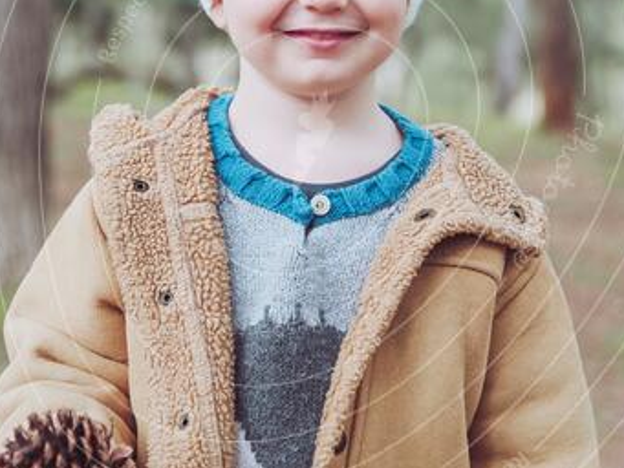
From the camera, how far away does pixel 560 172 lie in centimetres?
416

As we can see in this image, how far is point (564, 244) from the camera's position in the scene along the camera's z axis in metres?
3.71

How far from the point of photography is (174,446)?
108 centimetres

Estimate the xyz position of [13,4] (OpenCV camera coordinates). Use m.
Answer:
(-0.67, -0.52, 2.86)

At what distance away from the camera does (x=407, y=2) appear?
3.63 ft

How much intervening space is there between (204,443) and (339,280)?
18cm

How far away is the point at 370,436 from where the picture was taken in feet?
3.56

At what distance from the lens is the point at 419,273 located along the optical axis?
1.09m

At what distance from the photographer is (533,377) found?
1.13 meters

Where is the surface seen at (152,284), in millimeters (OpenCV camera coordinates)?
(-134, 42, 1075)

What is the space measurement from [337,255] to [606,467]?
1776mm

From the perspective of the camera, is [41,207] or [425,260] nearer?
[425,260]

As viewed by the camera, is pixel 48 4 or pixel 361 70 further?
pixel 48 4

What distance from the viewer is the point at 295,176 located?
1.13 meters

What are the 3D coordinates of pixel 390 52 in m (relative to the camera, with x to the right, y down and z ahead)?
(0.07, -0.16, 1.13)

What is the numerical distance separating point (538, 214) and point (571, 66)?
3.81m

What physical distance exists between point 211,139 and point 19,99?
5.91 feet

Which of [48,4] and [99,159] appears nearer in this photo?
[99,159]

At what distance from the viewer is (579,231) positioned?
3924 mm

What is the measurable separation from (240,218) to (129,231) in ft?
0.33

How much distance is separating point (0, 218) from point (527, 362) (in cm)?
190
